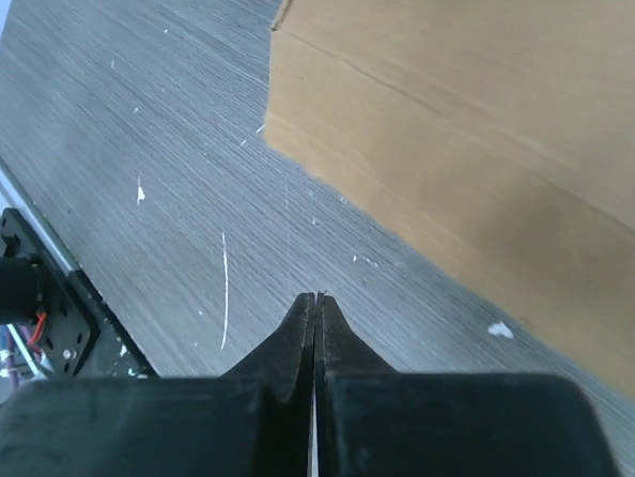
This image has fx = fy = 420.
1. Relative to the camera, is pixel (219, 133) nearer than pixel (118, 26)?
yes
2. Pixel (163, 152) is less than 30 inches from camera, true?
yes
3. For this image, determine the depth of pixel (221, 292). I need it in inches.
11.3 inches
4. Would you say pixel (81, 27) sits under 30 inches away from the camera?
yes
